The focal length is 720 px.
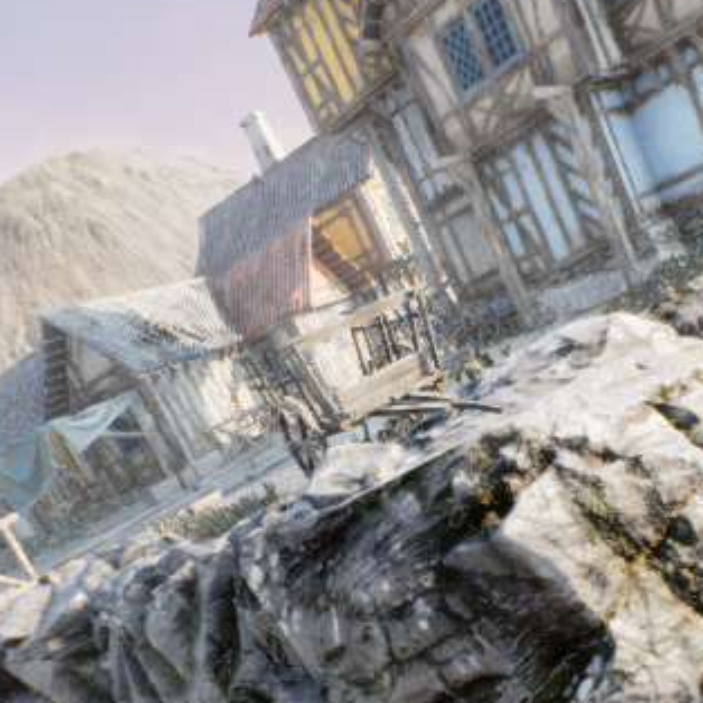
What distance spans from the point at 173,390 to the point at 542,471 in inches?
757

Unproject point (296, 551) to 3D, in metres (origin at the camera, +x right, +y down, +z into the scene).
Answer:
(-0.48, 1.84, 6.32)

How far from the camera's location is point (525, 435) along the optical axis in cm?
554

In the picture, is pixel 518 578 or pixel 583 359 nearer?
pixel 518 578

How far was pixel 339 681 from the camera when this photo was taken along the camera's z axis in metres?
6.07

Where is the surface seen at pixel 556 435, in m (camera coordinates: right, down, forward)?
(1.64, 0.69, 5.55)

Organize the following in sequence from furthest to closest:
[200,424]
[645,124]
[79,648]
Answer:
[200,424] > [645,124] > [79,648]

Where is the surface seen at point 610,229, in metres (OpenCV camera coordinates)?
(5.17, -2.31, 14.37)

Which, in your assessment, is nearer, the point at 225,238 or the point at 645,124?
the point at 645,124

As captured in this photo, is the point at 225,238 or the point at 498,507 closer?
the point at 498,507

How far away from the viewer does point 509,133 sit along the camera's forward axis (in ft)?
51.4

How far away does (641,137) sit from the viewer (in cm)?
1555

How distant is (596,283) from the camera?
15.4 m

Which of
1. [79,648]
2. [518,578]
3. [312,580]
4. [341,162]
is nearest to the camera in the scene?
[518,578]

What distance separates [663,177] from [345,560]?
12.8 m

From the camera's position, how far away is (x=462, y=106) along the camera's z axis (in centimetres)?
1616

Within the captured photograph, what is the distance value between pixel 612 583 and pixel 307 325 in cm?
2150

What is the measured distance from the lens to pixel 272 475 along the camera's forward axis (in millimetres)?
12544

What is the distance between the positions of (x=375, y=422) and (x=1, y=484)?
13.5 metres

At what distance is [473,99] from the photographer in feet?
52.4

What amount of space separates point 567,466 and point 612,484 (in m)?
0.38

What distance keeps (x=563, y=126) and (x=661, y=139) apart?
2547mm

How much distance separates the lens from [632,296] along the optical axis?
10624 millimetres
